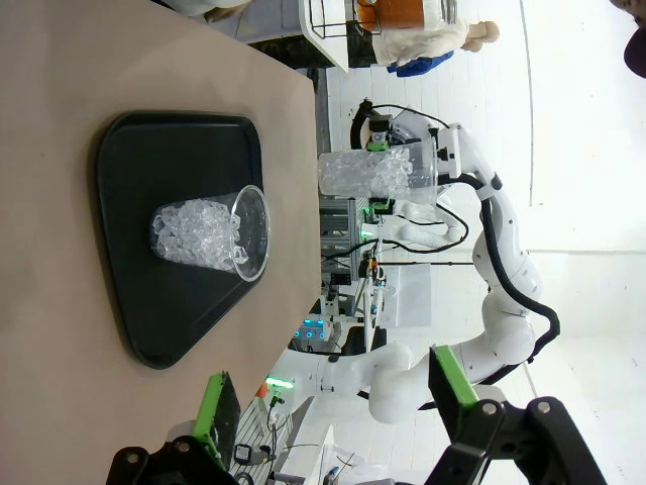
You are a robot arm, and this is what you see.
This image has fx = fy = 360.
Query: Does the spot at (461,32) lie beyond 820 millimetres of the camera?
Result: Yes
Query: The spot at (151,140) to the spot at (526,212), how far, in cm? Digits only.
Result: 376.3
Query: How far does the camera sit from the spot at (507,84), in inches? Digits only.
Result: 119.6
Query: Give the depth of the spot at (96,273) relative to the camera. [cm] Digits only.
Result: 27.8
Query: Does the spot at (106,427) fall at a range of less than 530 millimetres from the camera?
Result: Yes
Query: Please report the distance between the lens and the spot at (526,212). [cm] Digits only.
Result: 337.0
